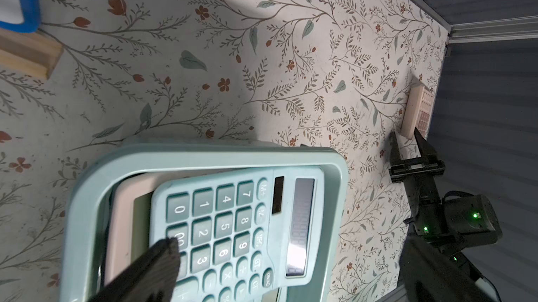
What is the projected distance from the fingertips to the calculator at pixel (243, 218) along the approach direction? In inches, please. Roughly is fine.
3
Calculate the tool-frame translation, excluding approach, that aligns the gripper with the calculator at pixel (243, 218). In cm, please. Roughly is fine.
left: 3, down: 7
